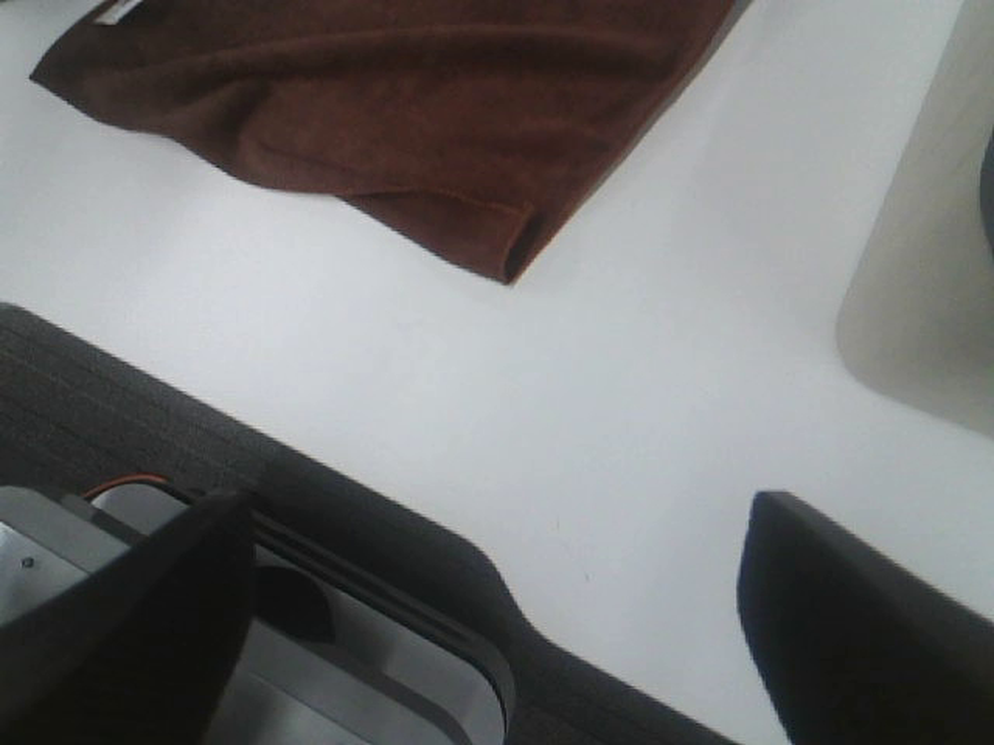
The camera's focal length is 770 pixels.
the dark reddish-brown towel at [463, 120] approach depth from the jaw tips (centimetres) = 35.6
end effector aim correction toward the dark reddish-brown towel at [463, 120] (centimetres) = left by 1.2, up by 3.4
